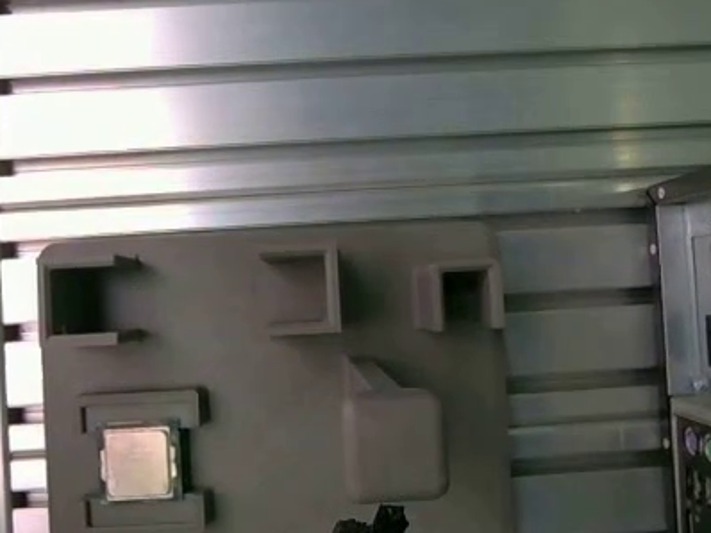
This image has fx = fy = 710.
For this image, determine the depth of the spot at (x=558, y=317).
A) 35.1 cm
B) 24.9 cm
A) 35.1 cm
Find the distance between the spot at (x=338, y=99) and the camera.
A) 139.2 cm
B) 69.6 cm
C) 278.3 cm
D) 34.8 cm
D) 34.8 cm
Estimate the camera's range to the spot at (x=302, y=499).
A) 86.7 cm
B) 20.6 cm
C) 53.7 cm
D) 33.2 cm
D) 33.2 cm
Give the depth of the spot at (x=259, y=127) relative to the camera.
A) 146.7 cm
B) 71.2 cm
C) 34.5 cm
C) 34.5 cm
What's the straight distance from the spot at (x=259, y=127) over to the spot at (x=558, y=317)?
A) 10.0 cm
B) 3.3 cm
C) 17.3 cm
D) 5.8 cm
C) 17.3 cm
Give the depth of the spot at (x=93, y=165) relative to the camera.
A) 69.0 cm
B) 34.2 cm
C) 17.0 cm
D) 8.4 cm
B) 34.2 cm
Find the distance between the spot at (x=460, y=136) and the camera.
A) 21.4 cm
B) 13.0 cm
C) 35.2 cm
C) 35.2 cm
